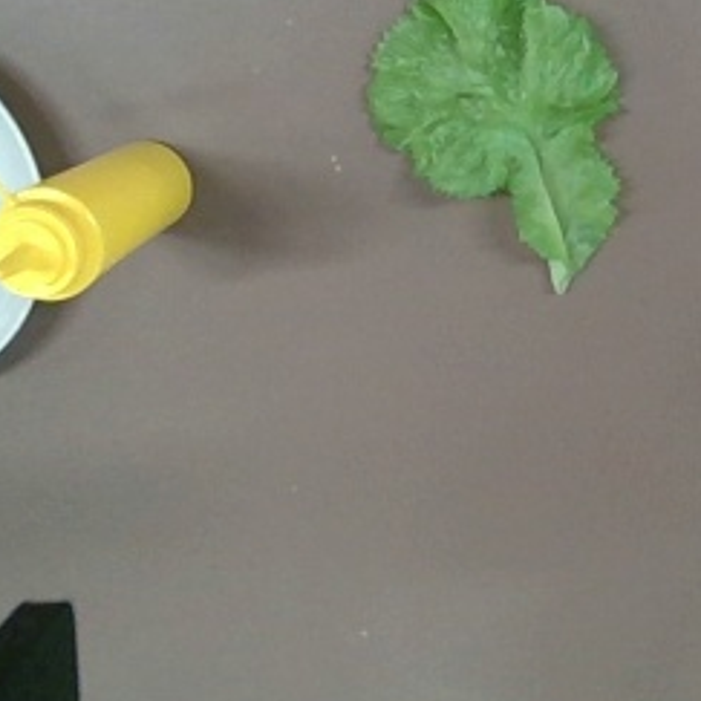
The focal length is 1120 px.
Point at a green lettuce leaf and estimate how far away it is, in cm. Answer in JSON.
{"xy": [491, 87], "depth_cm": 55.9}
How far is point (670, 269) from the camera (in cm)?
59.3
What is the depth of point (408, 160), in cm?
58.5
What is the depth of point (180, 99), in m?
0.580
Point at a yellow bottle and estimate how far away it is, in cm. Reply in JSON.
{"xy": [62, 232], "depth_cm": 44.1}
